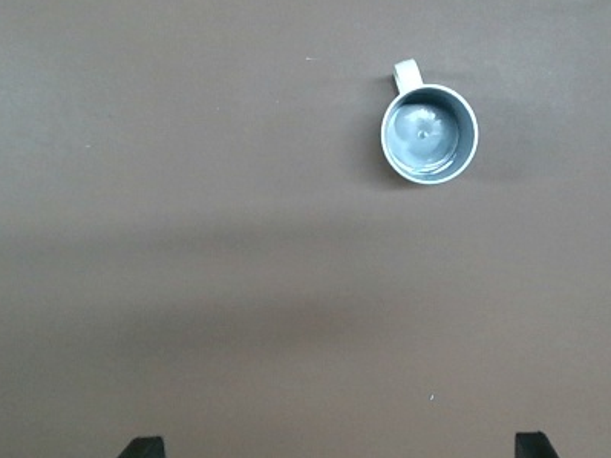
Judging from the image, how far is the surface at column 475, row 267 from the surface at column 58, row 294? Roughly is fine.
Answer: Somewhere around 18 in.
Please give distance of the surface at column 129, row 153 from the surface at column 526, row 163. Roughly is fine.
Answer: I'd say 16 in.
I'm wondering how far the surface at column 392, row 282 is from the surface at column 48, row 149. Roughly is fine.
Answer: They're about 15 in apart.
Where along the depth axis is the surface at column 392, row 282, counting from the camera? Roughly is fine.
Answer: Roughly 25 in.
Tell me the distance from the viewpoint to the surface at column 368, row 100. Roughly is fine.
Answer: Estimated at 24 in.
